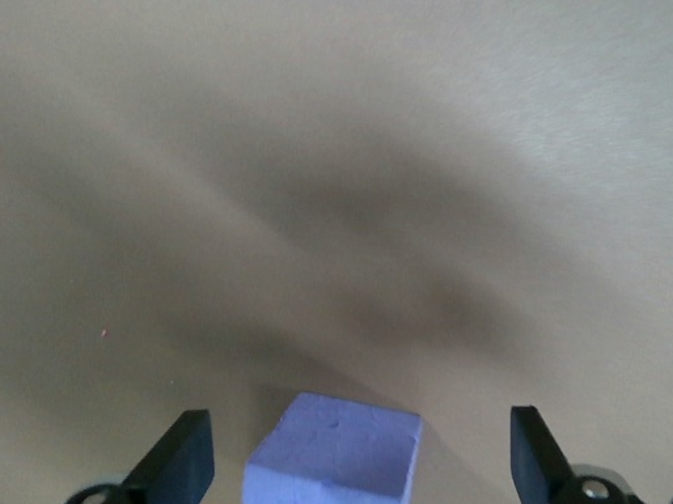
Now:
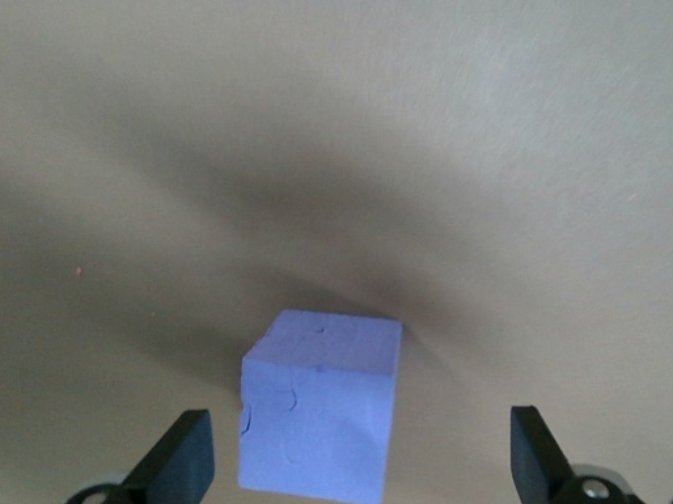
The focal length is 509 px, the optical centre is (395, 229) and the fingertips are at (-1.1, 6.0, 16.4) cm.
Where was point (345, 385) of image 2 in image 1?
out of view
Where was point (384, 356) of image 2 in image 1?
[397, 468]
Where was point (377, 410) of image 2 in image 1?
out of view
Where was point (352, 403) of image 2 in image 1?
out of view
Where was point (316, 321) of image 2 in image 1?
[331, 411]
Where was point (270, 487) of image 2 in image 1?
out of view
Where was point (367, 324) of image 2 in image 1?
[385, 418]
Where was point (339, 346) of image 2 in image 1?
[351, 449]
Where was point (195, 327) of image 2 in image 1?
[212, 400]
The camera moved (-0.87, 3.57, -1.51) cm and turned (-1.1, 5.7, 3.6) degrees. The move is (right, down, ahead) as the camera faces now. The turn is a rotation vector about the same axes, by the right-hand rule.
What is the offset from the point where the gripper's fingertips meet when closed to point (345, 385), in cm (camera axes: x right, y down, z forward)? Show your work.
Same point in image 1: out of view, so can't triangulate
Estimated depth ≈ 19.4 cm
Right of the camera = (x − centre x) × depth ÷ focal length = (345 − 395) × 19.4 ÷ 509 = -1.9 cm
Down from the camera = (y − centre y) × depth ÷ focal length = (385 − 229) × 19.4 ÷ 509 = 5.9 cm
Offset = (right, down, depth) − fingertips = (-1.9, 5.9, 19.4) − (-1.1, 6.0, 16.4) = (-0.8, -0.1, 3.0) cm
Is that point where the fingertips would close? no
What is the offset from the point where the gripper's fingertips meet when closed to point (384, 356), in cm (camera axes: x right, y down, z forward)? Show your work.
Same point in image 1: (397, 468)
Lens distortion: small
Corrected for the turn = (397, 468) rotated by (1.1, -5.7, -3.6) degrees = (361, 458)
Disparity in y = 458 − 356 = 102 px
Pixels from centre = 458 − 229 = 229 px
Depth = (focal length × move down − pixels from centre × move ahead) ÷ disparity = (509 × 3.57 − 229 × (-1.51)) ÷ 102 = (1817.13 − (-345.79)) ÷ 102 = 2162.92 ÷ 102 = 21.2 cm
Right of the camera = (x − centre x) × depth ÷ focal length = (384 − 395) × 21.2 ÷ 509 = -0.5 cm
Down from the camera = (y − centre y) × depth ÷ focal length = (356 − 229) × 21.2 ÷ 509 = 5.3 cm
Offset = (right, down, depth) − fingertips = (-0.5, 5.3, 21.2) − (-1.1, 6.0, 16.4) = (0.6, -0.7, 4.8) cm
Is that point where the fingertips would close? no
